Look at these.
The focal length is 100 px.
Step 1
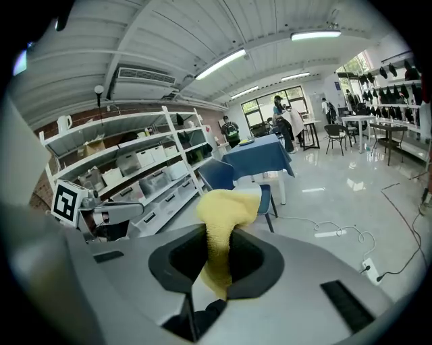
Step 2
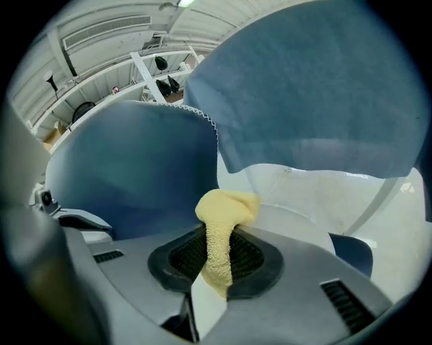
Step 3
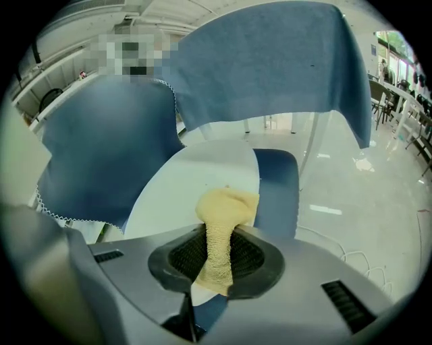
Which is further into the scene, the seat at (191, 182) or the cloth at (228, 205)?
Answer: the seat
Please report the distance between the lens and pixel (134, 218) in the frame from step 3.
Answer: 0.7 ft
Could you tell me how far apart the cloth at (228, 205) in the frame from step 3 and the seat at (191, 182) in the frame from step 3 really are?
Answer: 0.4 ft
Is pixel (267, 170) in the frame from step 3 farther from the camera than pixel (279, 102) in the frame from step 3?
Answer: no
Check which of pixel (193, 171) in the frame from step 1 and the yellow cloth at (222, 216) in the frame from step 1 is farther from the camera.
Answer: pixel (193, 171) in the frame from step 1
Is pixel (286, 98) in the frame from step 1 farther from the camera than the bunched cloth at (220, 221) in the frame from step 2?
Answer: yes
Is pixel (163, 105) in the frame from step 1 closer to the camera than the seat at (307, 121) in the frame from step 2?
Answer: no
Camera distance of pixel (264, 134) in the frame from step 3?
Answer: 3.4 ft
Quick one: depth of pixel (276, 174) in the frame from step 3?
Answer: 0.6 ft
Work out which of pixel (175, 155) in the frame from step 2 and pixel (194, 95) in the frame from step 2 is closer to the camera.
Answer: pixel (175, 155) in the frame from step 2
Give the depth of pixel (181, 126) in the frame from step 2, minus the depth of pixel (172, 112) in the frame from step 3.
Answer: -0.4 ft
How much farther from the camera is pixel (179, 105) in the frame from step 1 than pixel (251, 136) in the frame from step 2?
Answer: 8.2 ft
